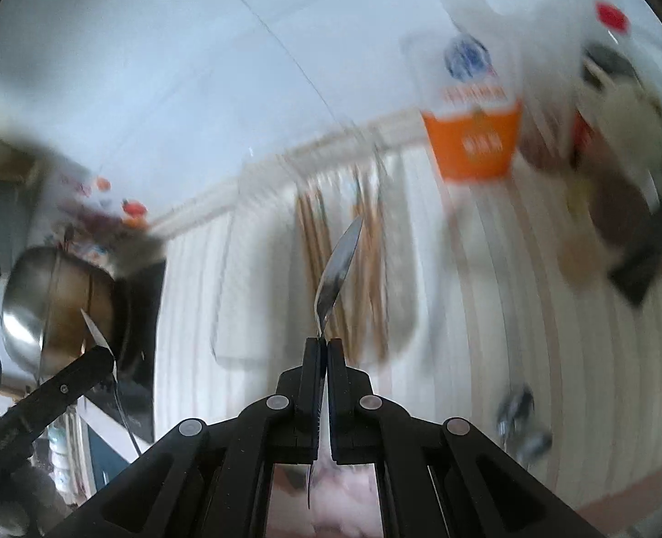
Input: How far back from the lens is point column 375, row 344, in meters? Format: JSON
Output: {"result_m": 0.284}
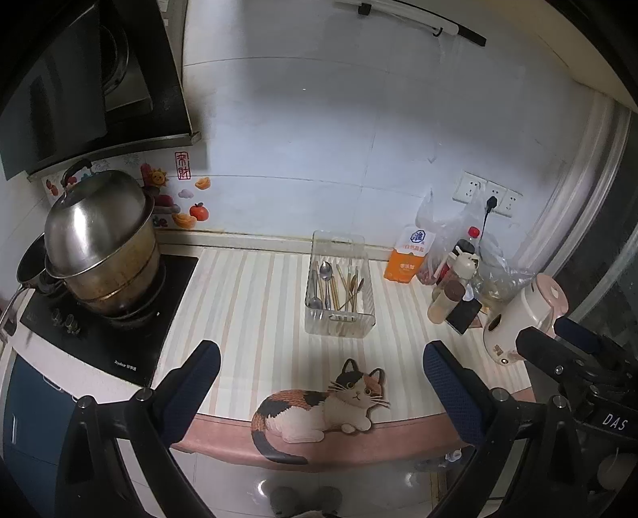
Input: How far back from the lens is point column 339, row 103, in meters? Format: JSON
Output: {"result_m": 0.445}
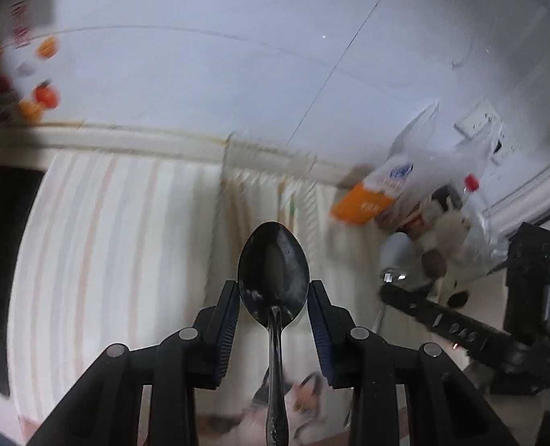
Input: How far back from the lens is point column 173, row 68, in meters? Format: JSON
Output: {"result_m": 0.256}
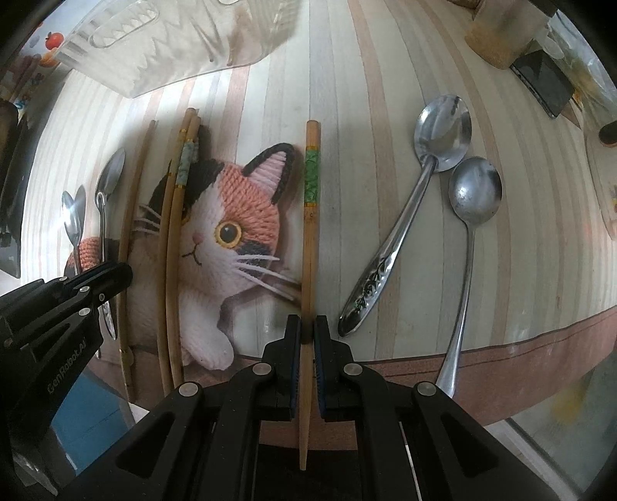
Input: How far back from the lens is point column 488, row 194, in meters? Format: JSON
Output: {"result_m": 0.114}
